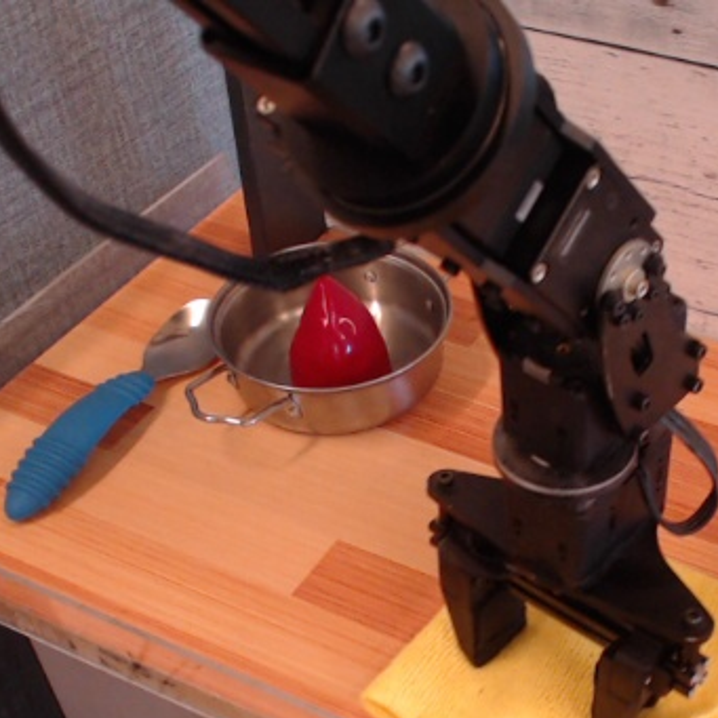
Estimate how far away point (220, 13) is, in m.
0.197
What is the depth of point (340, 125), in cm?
20.9
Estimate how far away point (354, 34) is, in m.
0.192
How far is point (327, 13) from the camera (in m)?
0.192
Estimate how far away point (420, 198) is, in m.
0.222
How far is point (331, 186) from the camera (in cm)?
22.8
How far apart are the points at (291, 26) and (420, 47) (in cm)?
2.4
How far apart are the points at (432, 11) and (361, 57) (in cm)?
1.6
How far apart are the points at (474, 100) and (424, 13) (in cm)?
1.8
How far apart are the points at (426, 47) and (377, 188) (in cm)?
2.6
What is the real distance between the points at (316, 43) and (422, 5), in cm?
2.0
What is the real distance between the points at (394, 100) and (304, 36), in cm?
2.0
